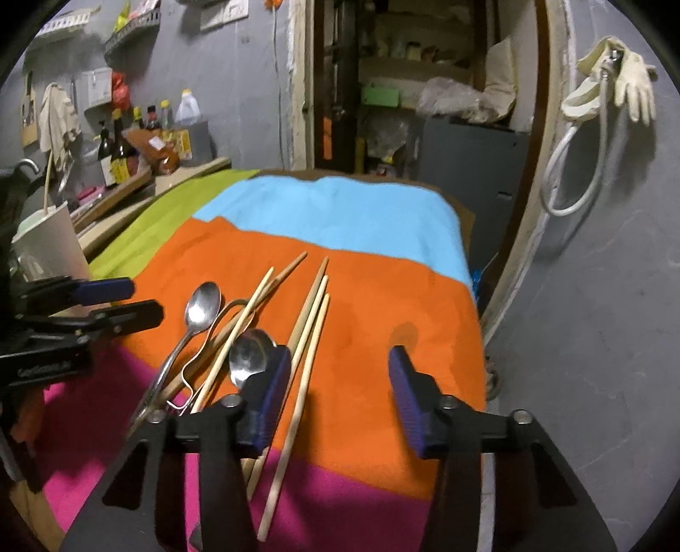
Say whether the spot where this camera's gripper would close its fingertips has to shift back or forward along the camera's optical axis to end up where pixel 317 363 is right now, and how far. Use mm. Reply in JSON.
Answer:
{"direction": "forward", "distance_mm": 43}

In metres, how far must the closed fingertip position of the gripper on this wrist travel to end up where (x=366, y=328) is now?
0.069

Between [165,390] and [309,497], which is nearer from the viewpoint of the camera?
[309,497]

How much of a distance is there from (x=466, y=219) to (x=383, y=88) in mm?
1514

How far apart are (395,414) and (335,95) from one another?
1.461 meters

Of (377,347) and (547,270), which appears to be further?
(547,270)

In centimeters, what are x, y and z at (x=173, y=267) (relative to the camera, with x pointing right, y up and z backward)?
(-18.0, 1.8, -24.7)

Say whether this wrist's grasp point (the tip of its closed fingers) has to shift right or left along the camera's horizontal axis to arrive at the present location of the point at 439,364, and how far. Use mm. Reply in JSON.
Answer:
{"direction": "right", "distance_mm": 69}

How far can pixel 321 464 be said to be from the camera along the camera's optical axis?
11.7cm

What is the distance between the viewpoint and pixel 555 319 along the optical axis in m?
0.576

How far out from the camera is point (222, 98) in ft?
1.895

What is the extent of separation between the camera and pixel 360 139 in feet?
4.847

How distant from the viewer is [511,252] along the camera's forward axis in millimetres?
728

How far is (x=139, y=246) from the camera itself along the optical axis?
282 mm

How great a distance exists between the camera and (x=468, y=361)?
170 millimetres

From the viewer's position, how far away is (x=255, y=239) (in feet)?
0.933

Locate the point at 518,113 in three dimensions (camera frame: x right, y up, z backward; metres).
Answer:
(0.889, 0.839, -0.842)

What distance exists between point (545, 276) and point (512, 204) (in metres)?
0.429

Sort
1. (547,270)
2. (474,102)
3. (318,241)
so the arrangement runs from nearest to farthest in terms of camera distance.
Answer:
(318,241)
(547,270)
(474,102)

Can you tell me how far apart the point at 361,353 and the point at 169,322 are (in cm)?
16.6

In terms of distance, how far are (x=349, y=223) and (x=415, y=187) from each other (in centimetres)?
15.2

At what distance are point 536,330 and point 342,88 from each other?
139.6 cm

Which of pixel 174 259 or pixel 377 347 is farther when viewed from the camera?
pixel 174 259

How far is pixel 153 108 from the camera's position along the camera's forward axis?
575mm

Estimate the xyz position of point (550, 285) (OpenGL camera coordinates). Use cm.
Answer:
(67.8, -0.5, -62.7)

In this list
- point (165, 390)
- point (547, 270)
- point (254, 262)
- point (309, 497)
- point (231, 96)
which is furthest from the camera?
point (547, 270)

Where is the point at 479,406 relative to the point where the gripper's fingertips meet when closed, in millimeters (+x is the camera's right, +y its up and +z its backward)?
(97, -49, -18)
